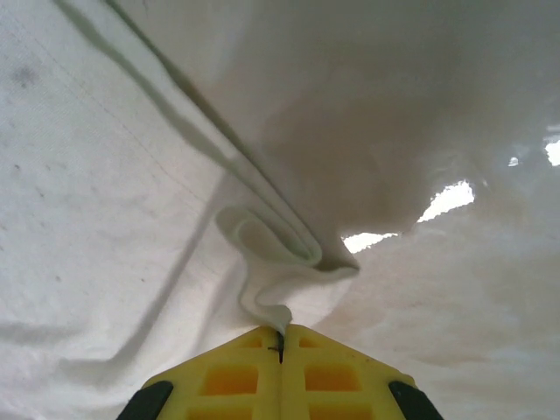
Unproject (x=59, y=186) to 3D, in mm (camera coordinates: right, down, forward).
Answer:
(-82, -10, 126)

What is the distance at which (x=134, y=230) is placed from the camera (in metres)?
0.127

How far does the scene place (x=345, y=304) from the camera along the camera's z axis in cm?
11.7

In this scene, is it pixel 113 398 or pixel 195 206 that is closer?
pixel 195 206

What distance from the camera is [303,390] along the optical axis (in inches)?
2.38

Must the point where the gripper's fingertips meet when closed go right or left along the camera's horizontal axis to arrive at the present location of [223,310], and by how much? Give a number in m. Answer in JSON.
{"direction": "left", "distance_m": 0.022}

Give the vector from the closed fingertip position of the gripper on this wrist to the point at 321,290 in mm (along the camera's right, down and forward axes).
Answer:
(13, -10, 20)

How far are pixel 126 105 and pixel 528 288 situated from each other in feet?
0.396

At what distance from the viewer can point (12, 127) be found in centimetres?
11.5

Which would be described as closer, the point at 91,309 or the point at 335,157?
the point at 335,157

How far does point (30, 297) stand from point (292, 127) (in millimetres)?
192

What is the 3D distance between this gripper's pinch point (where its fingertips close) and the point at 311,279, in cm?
2.3

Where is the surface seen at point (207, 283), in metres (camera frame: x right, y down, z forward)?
(-0.027, 0.027, 0.130)

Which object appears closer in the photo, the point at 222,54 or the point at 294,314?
the point at 222,54

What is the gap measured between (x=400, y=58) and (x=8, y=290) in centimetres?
23.3

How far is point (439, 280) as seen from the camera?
0.099 meters

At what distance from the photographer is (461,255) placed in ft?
0.301

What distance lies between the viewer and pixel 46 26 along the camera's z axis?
0.089 metres

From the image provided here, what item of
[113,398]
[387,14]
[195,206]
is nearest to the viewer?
[387,14]

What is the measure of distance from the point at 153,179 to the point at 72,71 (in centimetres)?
3.7

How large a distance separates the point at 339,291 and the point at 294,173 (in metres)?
0.045

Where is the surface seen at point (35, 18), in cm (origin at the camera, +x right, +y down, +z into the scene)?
(-6.4, -5.1, 8.9)

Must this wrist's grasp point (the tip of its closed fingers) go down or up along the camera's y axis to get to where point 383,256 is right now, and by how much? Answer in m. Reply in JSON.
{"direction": "up", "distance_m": 0.023}

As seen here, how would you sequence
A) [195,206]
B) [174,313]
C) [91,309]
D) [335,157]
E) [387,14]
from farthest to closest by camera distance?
[91,309] > [174,313] > [195,206] > [335,157] > [387,14]

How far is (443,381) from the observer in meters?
0.125

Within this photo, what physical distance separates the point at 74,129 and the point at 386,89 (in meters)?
0.094

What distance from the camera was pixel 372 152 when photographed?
3.27 inches
